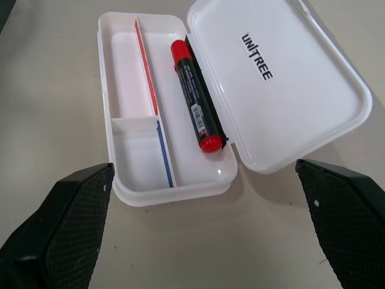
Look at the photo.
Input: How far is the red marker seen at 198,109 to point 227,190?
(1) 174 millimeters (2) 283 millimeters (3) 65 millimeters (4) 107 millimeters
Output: 3
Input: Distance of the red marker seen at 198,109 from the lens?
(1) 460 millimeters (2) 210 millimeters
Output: 2
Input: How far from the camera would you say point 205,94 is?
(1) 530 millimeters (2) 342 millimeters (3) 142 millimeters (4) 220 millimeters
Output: 4
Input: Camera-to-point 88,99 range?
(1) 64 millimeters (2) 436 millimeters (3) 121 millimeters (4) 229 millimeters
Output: 4
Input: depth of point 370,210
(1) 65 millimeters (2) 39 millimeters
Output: 1
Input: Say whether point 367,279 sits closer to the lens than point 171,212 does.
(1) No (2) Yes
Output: 2
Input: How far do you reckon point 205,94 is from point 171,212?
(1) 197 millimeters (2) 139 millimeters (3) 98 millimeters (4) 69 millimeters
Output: 3
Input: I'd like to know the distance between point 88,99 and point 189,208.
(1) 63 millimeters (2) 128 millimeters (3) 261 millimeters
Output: 2
